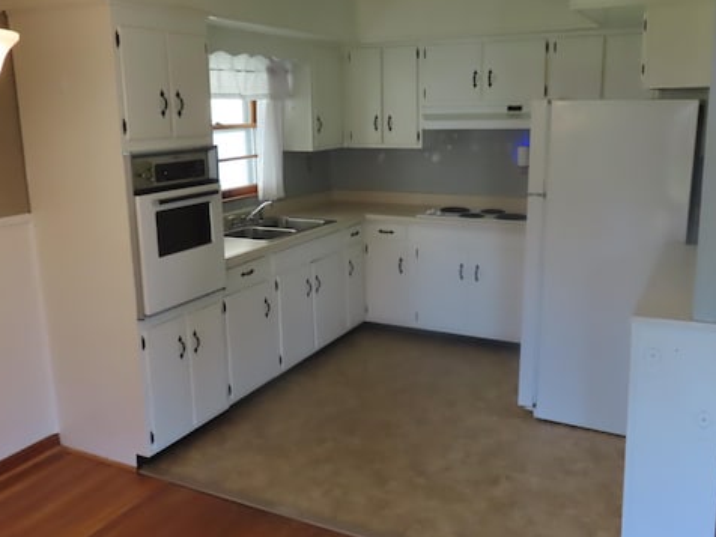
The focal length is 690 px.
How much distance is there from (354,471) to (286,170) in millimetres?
2584

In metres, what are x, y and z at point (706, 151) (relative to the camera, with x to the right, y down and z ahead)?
(1.03, -0.35, 2.01)

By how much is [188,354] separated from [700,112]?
8.90ft

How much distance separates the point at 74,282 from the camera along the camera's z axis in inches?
129

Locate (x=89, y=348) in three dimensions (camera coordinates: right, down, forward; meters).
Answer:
(-1.28, 0.38, 3.30)

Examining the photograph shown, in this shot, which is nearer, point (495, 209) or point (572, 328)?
point (572, 328)

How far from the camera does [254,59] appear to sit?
4458 mm

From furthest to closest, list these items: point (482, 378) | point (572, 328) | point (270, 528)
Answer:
point (482, 378)
point (572, 328)
point (270, 528)

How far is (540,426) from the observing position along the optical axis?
3.69m

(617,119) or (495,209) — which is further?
(495,209)

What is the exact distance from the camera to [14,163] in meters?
3.19

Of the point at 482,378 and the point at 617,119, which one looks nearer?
the point at 617,119

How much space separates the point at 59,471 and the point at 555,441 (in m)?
2.45

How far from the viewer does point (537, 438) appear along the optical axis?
3.56 metres

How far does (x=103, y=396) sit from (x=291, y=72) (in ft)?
8.37

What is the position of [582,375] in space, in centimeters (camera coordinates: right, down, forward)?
(117, 56, 359)

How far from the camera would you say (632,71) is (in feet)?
13.8

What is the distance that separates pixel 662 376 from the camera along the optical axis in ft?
7.12

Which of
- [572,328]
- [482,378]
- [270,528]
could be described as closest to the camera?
[270,528]

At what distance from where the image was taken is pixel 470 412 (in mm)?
3851

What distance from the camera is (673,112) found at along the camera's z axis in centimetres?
317

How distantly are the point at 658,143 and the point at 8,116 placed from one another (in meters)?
3.02

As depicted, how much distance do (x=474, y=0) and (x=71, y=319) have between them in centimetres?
315
